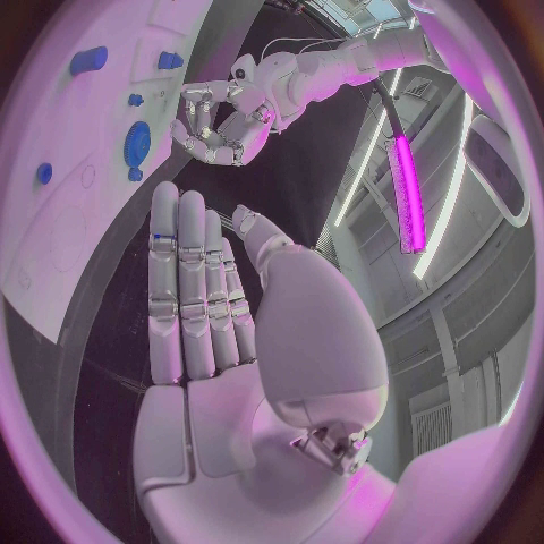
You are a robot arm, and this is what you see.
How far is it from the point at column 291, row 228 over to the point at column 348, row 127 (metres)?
Approx. 0.77 m.
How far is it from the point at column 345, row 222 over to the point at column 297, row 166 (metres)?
Approx. 2.28 m.
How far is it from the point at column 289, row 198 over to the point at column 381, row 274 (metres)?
Approx. 2.09 m.
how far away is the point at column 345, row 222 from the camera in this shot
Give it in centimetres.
Approx. 273 cm.
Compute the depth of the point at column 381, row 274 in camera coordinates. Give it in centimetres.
Approx. 211 cm.
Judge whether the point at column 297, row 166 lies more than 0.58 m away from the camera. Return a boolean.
True
